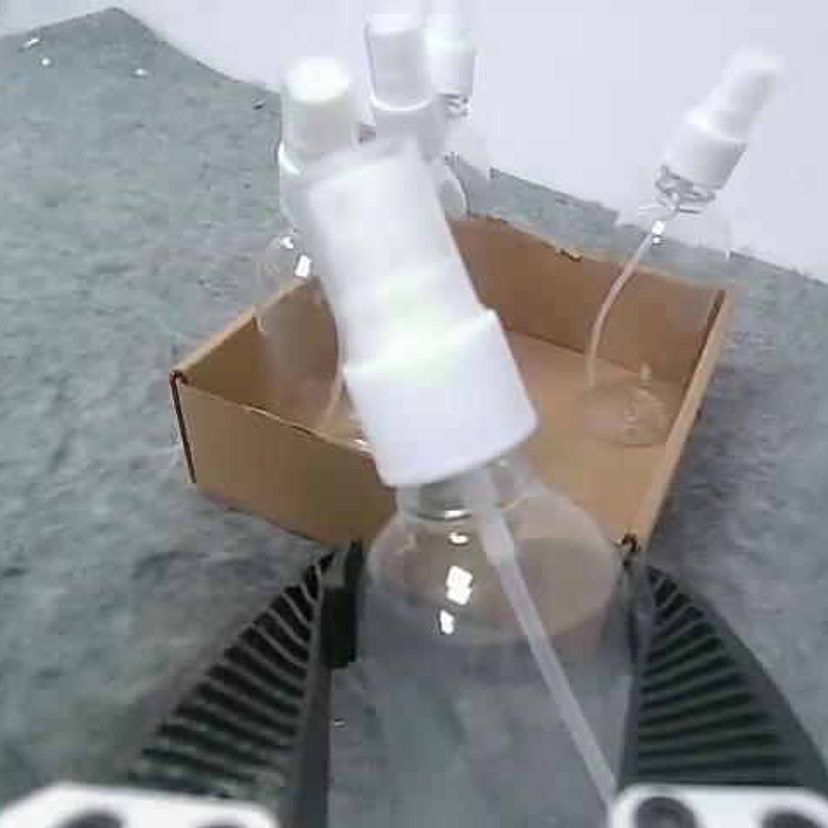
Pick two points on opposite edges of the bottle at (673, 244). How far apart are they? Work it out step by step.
Real span ≈ 4.0 cm
Opposite edges: (614, 228), (726, 258)
Span in the image = √((726 − 614)² + (258 − 228)²) = 116 px
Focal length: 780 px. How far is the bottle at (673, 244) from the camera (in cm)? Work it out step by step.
Depth = focal length × real span / span in the image = 780 × 4.0 / 116 = 26.9 cm
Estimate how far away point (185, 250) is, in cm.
39.2
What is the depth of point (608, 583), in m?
0.116
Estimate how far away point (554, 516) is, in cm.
11.5
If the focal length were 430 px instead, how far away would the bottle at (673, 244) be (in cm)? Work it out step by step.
Depth = focal length × real span / span in the image = 430 × 4.0 / 116 = 14.8 cm
